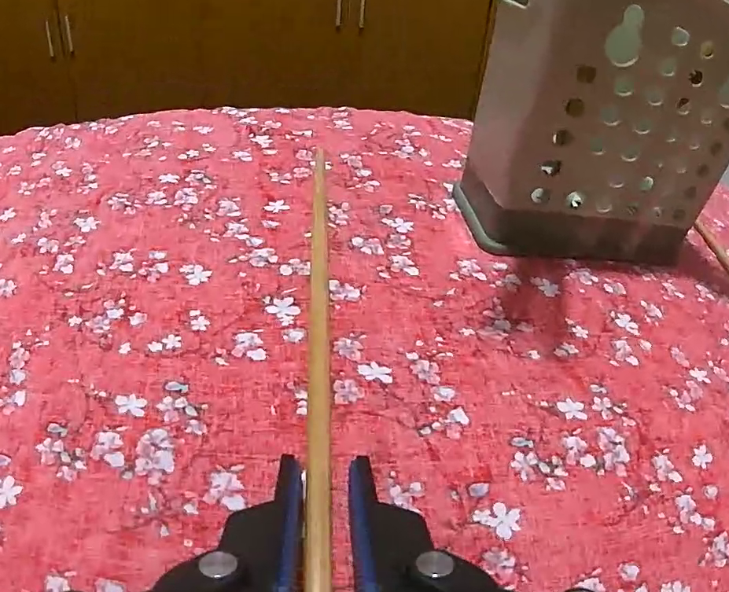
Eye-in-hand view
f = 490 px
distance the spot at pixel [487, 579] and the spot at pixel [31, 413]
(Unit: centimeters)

about 13.8 centimeters

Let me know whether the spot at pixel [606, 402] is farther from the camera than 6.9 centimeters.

yes

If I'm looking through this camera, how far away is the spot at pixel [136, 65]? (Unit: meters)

about 1.070 meters

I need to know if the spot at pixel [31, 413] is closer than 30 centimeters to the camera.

yes

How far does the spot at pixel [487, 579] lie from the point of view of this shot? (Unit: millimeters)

about 71 millimeters

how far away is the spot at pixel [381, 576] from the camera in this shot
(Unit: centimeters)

about 7.2 centimeters

